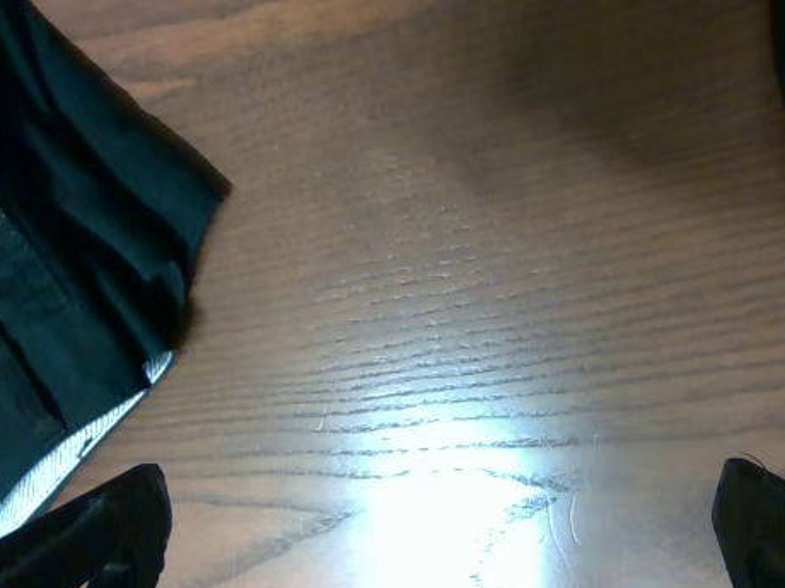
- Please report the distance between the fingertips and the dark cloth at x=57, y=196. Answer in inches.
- 8.9 in away.
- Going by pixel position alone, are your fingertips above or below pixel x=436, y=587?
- In the picture, the fingertips are above pixel x=436, y=587.
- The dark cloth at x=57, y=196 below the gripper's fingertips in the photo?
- No.
